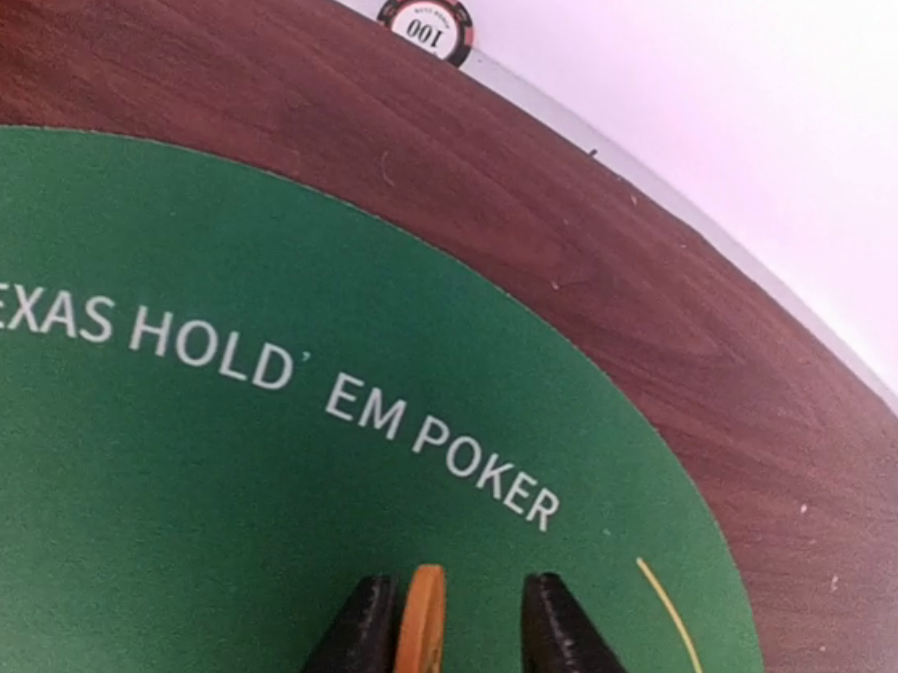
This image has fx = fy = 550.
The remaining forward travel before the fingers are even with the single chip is sixteen centimetres.
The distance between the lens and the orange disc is eight centimetres.
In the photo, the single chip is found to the left of the gripper.
